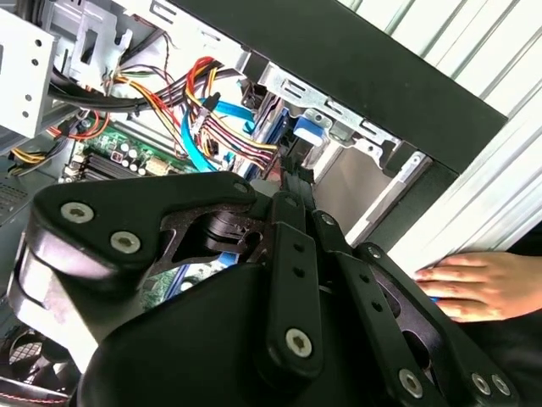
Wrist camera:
range to the spot at pixel 163,184 - 9.3 cm.
closer one (the spot at pixel 448,331, the spot at pixel 458,298) - The spot at pixel 448,331.
depth of the spot at pixel 246,207 - 11.4 cm.
